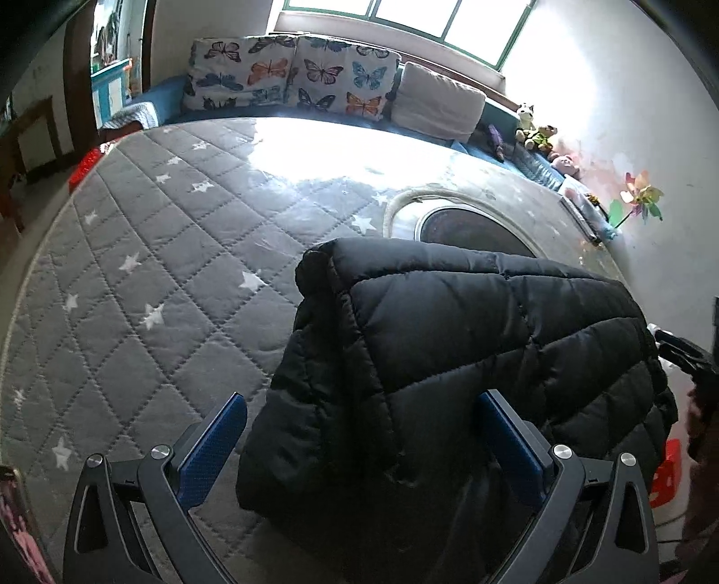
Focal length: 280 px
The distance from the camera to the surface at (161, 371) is 19.3 cm.
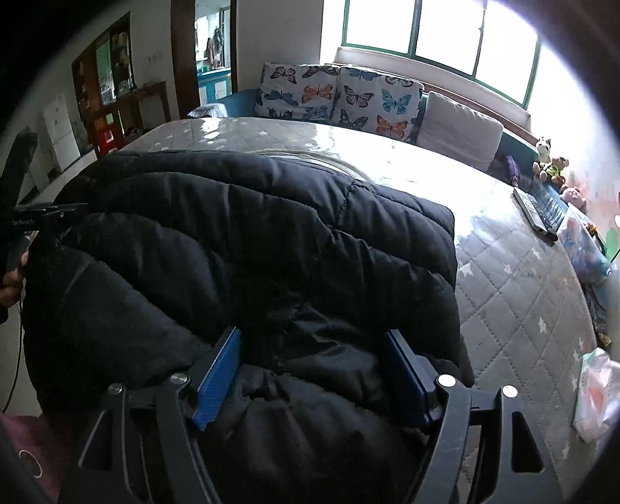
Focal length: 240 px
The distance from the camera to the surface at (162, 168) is 14.7 cm.
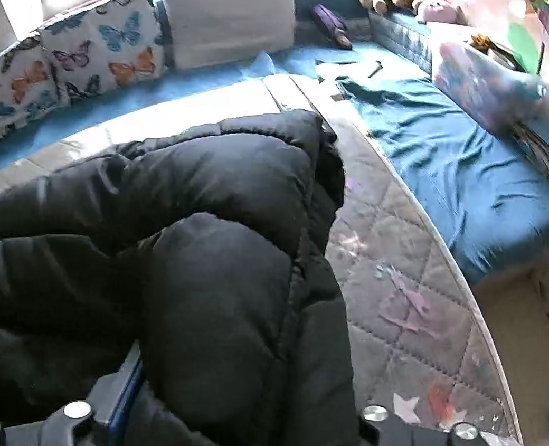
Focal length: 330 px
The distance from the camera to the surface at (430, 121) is 82.0 cm.
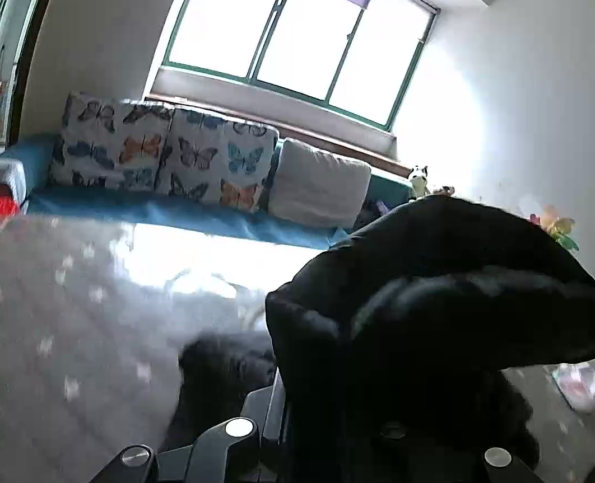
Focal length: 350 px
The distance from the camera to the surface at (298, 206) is 203.8 cm.
